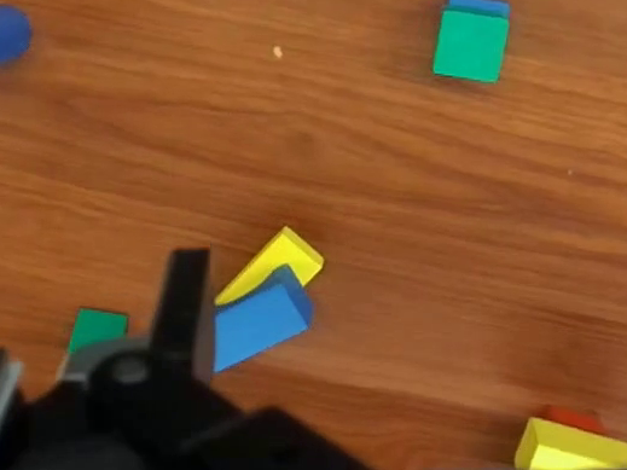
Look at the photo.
i want the yellow block at x=288, y=251 where the green block at x=470, y=40 is. how far left/right, up/down and forward/back in camera terms? [centimeters] Count right and up and forward as positive. Format: JSON

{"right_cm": 8.4, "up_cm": 10.2, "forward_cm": -9.0}

The gripper's maximum opening is 1.5 centimeters. Is the green block at x=470, y=40 too wide to go between the fingers? Format: JSON

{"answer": true}

